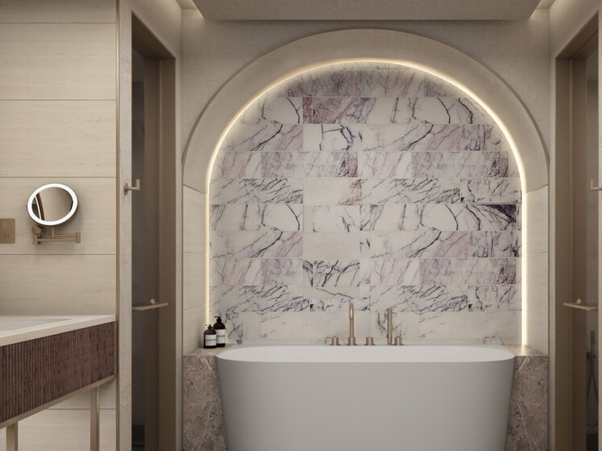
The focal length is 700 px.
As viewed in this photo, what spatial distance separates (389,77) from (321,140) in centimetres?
57

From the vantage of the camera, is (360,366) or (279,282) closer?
(360,366)

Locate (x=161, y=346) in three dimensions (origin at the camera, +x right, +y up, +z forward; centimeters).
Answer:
(-74, -66, 386)

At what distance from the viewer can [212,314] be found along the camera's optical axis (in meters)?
4.34

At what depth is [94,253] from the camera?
3.02m

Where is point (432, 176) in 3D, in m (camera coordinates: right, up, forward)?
(0.81, 0.30, 4.23)

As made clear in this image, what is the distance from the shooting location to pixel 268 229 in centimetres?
432

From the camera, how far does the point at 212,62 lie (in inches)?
161

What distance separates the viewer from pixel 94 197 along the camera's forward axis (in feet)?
9.93

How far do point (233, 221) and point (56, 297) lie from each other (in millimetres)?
1491

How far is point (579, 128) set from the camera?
374 centimetres

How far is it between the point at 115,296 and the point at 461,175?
7.26 ft

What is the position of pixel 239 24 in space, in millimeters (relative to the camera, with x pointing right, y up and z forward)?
(-352, 1170, 4107)

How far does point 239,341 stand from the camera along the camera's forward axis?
14.2 ft

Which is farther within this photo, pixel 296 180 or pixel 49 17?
pixel 296 180

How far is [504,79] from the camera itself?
3.93 m

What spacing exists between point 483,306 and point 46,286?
2.46 m

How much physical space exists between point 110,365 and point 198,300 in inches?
48.5

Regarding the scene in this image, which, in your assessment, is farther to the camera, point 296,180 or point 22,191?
point 296,180

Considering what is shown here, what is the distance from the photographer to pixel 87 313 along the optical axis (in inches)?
118

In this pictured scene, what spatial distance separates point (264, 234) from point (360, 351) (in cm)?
95
